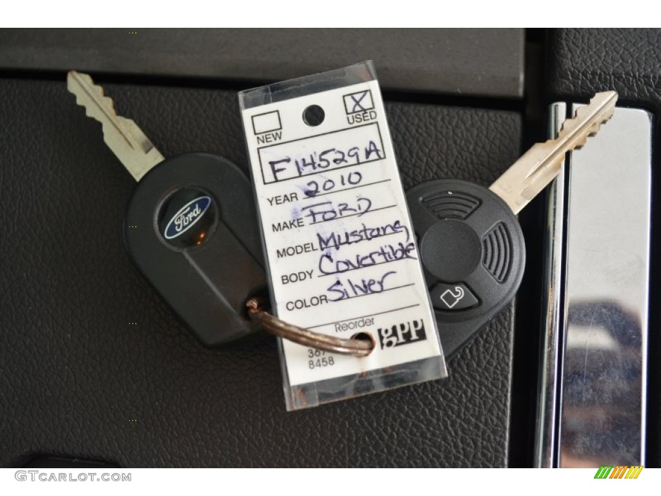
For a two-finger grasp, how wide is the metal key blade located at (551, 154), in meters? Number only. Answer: 0.008
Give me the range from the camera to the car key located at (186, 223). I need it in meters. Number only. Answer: 0.243
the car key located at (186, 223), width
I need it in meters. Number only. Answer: 0.038
